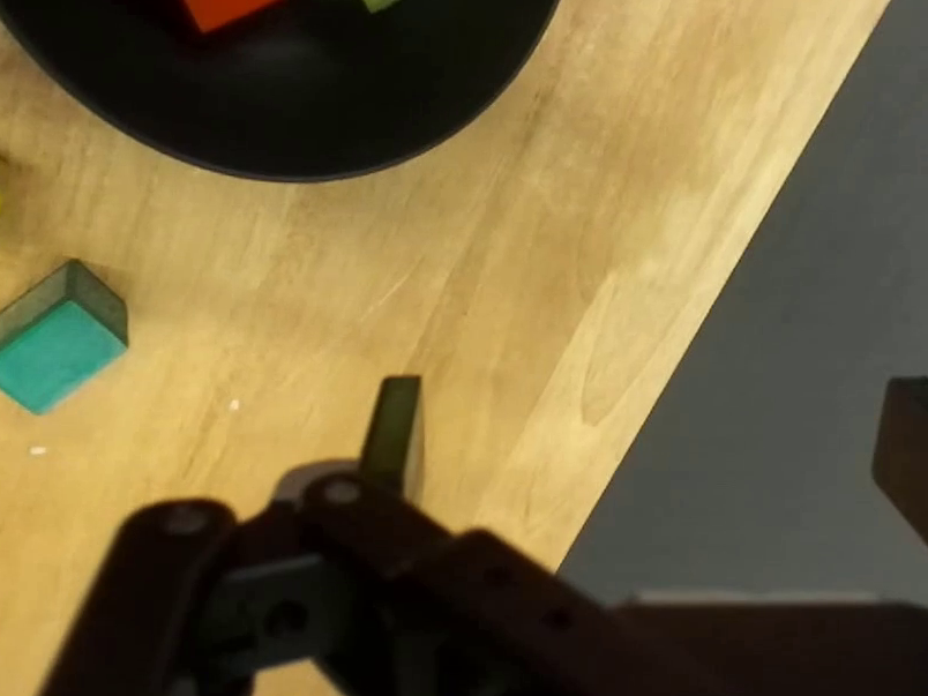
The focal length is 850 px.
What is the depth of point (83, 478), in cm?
35.3
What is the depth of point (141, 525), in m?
0.105
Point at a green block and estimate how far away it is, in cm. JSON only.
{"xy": [55, 336], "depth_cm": 28.4}
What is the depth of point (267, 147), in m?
0.261
